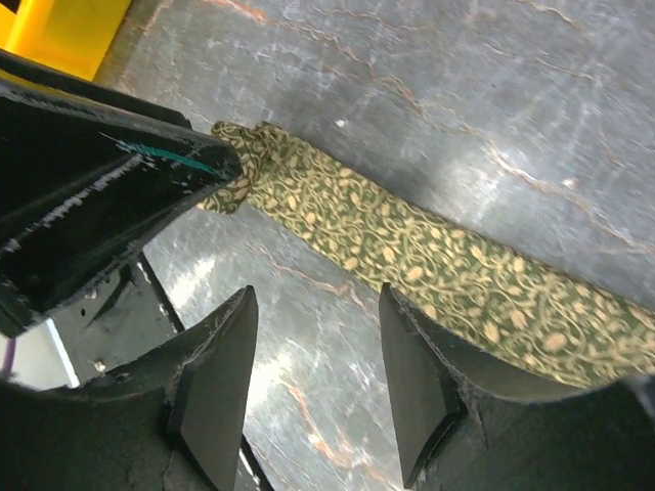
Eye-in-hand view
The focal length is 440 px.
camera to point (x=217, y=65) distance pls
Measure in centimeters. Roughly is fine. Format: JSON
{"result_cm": 26}
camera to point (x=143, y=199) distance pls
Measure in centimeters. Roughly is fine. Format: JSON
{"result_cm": 14}
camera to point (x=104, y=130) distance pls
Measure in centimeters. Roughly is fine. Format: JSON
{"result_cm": 12}
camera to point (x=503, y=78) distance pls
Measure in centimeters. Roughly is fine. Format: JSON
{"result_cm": 18}
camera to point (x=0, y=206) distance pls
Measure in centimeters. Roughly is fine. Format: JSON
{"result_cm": 11}
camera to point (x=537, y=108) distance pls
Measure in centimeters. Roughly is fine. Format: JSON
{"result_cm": 17}
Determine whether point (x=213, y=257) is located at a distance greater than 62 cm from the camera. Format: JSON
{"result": false}
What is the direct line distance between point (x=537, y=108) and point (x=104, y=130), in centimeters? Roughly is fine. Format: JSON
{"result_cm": 15}
